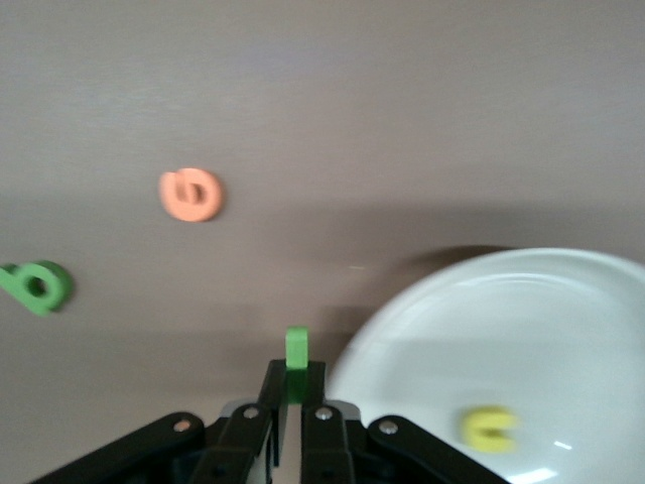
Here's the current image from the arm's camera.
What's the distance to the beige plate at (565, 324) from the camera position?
The depth is 0.196 m.
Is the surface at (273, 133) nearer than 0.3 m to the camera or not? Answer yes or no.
yes
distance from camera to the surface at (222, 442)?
That's 0.105 m.
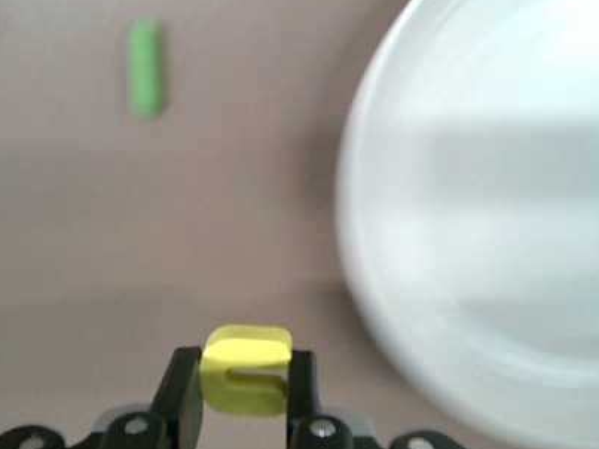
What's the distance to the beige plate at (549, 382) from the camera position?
The depth is 0.227 m.
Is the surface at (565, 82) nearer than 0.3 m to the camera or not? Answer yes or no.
yes
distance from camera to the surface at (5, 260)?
That's 0.233 m.
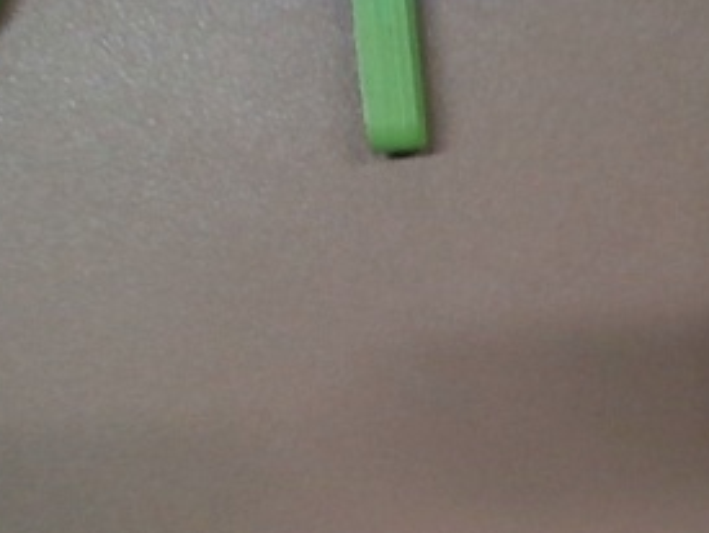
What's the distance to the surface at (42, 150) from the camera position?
The depth is 0.179 m.
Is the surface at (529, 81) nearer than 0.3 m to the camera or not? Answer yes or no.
yes
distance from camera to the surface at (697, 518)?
That's 0.155 m.
